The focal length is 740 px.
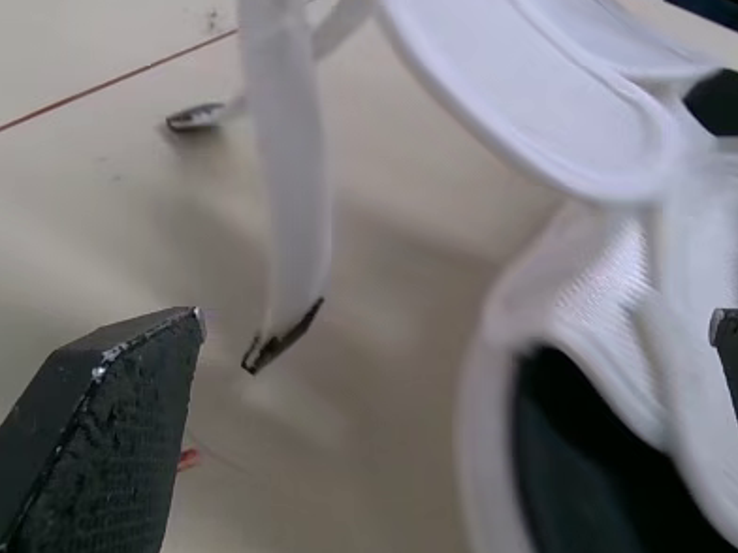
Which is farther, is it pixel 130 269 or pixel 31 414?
pixel 130 269

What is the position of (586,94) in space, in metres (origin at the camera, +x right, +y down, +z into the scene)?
(0.045, -0.038, 0.154)

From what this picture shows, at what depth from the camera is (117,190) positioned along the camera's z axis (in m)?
0.255

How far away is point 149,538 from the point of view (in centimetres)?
8.1

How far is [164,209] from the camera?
0.830 feet

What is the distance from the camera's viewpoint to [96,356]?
74 mm

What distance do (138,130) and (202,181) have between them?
0.121 ft

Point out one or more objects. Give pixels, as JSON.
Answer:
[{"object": "loose strap", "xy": [288, 166]}]

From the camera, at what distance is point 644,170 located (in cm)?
14.7

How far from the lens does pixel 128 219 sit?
246 mm

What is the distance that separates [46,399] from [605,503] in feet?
0.345

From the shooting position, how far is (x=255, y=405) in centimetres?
19.9

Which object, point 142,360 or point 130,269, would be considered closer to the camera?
point 142,360

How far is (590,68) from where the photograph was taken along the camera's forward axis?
0.523 feet

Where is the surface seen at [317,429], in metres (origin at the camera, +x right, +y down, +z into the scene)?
(-0.014, 0.040, 0.197)

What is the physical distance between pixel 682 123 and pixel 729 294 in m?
0.042

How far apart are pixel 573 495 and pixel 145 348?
0.294ft
